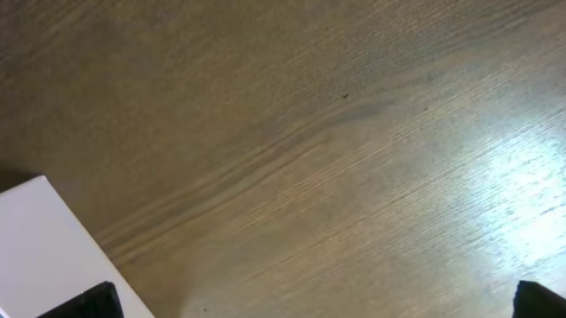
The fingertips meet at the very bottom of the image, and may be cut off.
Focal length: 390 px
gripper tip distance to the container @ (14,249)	253 mm
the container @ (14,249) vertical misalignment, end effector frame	down by 87 mm
